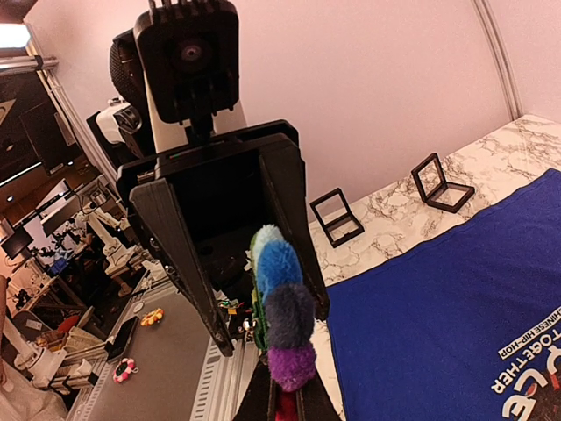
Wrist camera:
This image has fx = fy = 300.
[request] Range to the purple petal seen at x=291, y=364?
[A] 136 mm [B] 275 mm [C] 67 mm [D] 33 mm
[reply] C
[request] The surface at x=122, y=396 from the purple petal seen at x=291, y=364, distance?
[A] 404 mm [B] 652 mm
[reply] B
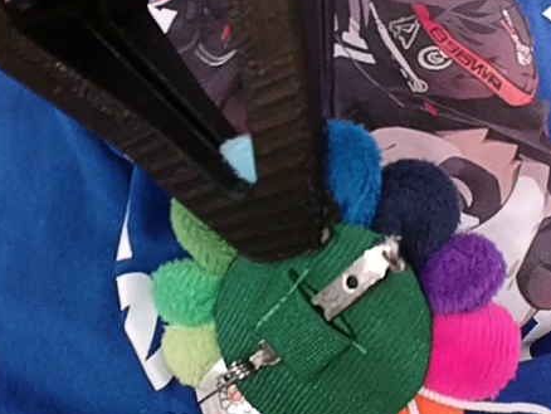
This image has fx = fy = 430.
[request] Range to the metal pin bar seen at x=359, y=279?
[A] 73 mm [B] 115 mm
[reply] A
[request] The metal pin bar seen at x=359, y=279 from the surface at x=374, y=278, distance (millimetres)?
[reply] 3 mm
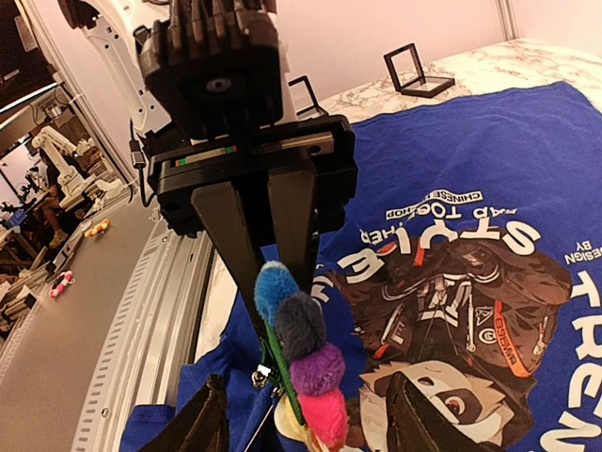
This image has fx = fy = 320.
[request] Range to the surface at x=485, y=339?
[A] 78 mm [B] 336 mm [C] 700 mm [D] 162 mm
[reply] D
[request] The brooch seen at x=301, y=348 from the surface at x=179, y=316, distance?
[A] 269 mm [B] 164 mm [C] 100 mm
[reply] A
